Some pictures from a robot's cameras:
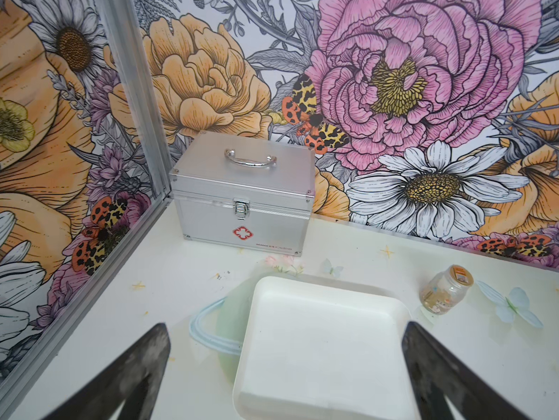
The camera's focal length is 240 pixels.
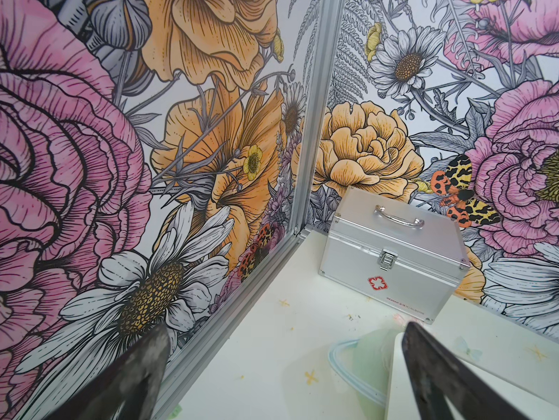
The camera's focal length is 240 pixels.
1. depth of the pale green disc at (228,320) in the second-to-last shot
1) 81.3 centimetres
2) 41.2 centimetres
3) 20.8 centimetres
2
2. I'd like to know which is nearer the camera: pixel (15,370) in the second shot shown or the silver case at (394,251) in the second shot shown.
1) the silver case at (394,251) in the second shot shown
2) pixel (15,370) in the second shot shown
2
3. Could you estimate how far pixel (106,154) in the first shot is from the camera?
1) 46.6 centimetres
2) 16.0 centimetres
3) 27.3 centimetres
1
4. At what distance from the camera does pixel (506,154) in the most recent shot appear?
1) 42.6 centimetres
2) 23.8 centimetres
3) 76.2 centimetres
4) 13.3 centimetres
1
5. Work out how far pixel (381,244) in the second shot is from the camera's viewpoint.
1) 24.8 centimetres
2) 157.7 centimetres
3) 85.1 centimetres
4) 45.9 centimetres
4
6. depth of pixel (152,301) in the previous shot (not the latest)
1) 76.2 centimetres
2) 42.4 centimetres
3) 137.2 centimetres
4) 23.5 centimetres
2
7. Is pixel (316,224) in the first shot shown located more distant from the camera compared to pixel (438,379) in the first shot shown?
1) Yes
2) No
1
